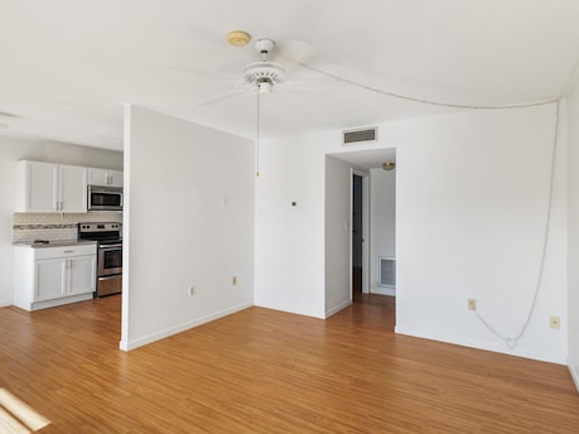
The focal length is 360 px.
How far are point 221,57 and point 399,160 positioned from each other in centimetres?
257

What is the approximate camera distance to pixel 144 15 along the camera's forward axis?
6.33 feet

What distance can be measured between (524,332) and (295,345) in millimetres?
2228

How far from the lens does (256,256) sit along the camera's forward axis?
5.39 meters

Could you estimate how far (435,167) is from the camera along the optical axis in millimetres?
4143

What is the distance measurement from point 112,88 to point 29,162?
289cm

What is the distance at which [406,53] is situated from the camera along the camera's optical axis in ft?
8.23

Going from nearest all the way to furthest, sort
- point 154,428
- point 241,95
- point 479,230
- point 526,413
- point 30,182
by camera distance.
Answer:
1. point 154,428
2. point 526,413
3. point 241,95
4. point 479,230
5. point 30,182

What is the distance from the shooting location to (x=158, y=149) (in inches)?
149

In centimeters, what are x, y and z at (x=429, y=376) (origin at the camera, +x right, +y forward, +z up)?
(118, 319, -137)

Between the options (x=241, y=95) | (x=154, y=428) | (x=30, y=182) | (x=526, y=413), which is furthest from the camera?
(x=30, y=182)

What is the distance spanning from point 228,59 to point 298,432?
2.52 meters

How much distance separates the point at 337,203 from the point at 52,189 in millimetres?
4270

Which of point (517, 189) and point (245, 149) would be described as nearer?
point (517, 189)

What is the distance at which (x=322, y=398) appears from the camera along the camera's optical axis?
2746mm

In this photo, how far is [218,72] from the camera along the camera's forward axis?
8.96ft

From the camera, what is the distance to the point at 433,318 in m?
4.15

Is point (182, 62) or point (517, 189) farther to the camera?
point (517, 189)

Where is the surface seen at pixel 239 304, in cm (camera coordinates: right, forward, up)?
(-74, 508, -125)

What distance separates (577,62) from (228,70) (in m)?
2.48

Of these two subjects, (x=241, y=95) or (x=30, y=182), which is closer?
(x=241, y=95)

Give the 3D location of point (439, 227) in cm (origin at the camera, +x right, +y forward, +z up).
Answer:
(162, 412, -12)

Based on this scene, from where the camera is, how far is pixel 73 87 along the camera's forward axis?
301 cm
